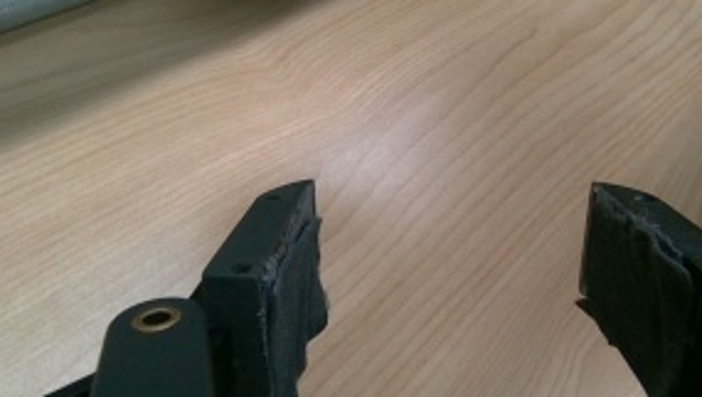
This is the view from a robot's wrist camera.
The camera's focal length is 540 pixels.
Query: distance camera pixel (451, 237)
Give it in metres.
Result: 0.205 m
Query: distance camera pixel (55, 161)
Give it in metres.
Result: 0.180 m
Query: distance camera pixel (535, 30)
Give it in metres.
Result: 0.278 m
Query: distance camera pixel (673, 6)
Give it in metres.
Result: 0.331 m
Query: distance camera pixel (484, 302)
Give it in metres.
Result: 0.196 m
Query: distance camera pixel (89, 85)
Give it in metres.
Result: 0.196 m
